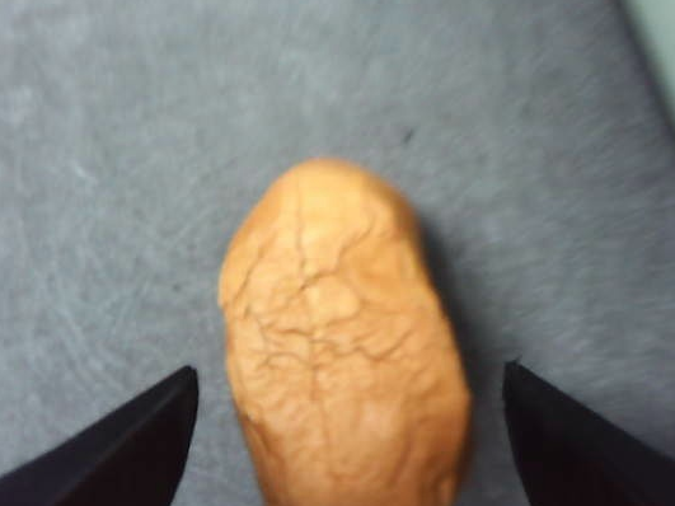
Along the camera's viewing axis, the potato located at (x=340, y=364) is twelve centimetres out.
The spot at (x=640, y=366) is at a depth of fifteen centimetres.
Between the spot at (x=525, y=290) and the spot at (x=458, y=441), the more distant from the lens is the spot at (x=525, y=290).
As far as I can tell, the spot at (x=427, y=360) is twelve centimetres from the camera.
